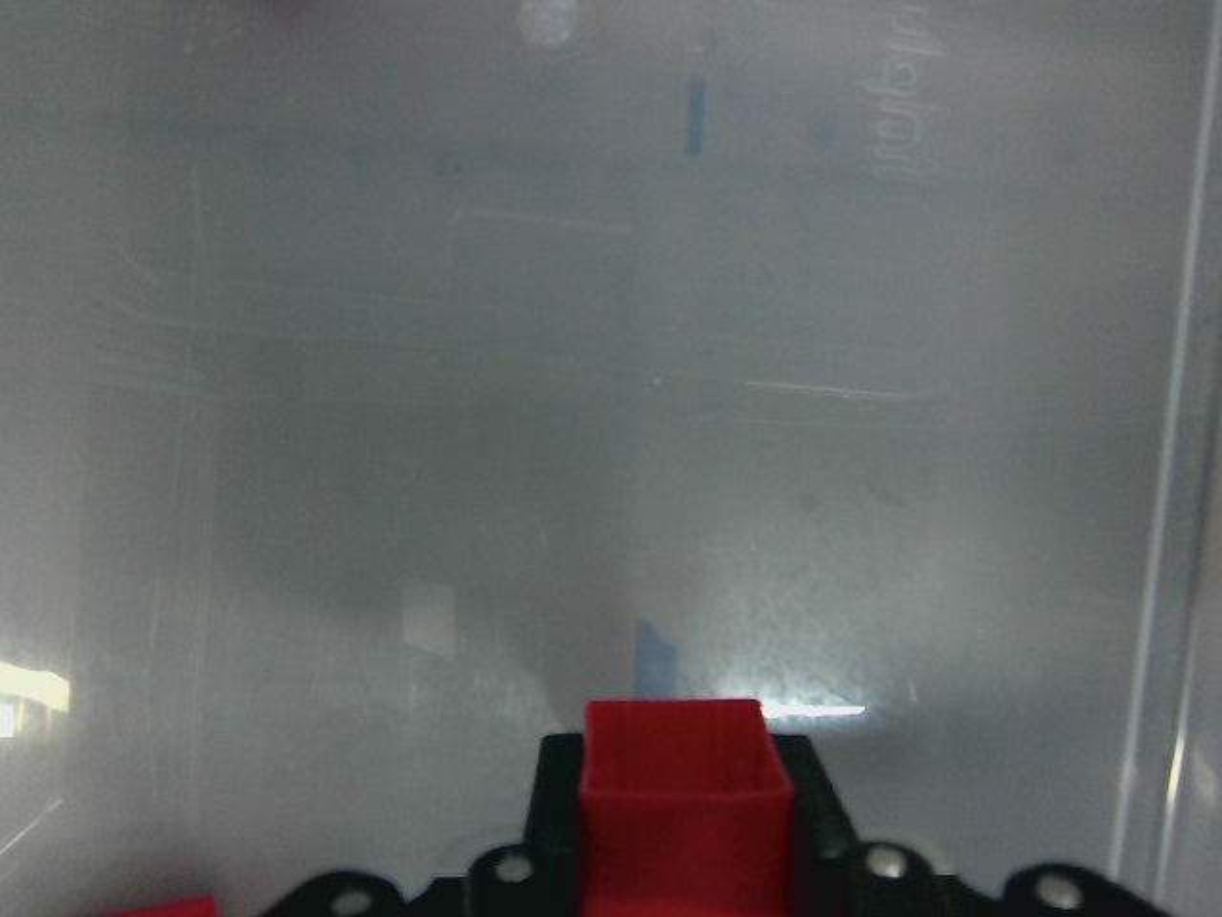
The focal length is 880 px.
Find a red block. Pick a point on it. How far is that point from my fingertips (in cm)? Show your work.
Where the fingertips would meet: at (684, 779), depth ≈ 16.0 cm
Red block: at (684, 782), depth ≈ 14.2 cm
Forward = object depth - fingertip depth = 14.2 - 16.0 = -1.8 cm
Right of the fingertips ≈ -0.1 cm
Down from the fingertips ≈ -0.6 cm
Straight-line distance = sqrt(forward^2 + right^2 + down^2) = sqrt((-1.8)^2 + (-0.1)^2 + (-0.6)^2) = 1.9 cm
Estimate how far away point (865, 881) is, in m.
0.108
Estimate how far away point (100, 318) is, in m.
0.189
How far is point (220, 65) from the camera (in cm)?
18.8
